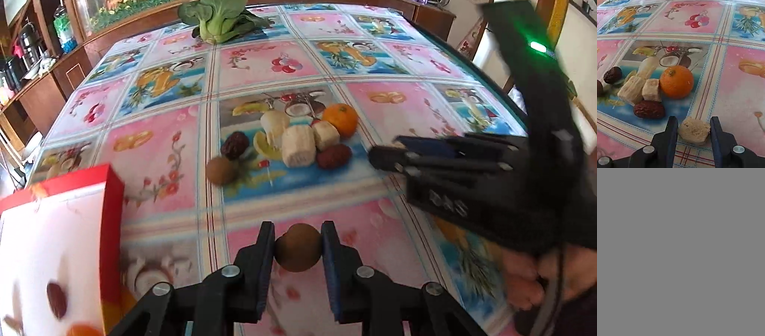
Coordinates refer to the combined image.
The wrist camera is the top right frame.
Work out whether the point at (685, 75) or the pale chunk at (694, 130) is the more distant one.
The point at (685, 75)
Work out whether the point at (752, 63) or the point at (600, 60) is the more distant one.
The point at (600, 60)
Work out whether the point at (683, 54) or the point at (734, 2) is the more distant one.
The point at (734, 2)
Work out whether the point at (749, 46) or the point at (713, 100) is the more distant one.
The point at (749, 46)
